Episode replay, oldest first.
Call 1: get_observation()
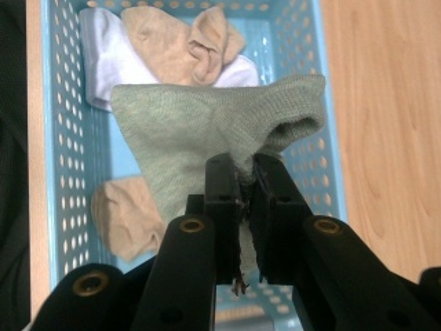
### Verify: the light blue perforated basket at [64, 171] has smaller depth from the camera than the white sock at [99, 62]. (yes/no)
yes

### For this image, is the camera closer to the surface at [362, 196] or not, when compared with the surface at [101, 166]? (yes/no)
no

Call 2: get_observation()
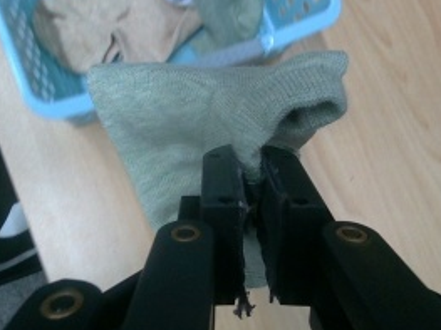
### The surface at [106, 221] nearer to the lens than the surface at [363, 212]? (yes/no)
yes

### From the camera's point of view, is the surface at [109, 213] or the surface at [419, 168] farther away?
the surface at [419, 168]

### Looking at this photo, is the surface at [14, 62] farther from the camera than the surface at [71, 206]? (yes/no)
no

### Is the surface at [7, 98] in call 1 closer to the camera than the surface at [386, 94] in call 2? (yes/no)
yes

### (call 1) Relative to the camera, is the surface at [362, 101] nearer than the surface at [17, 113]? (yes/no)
no

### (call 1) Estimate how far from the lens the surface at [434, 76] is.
364 millimeters

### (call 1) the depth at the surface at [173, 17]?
284 millimeters

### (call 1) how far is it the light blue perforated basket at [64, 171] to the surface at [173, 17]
177 millimeters

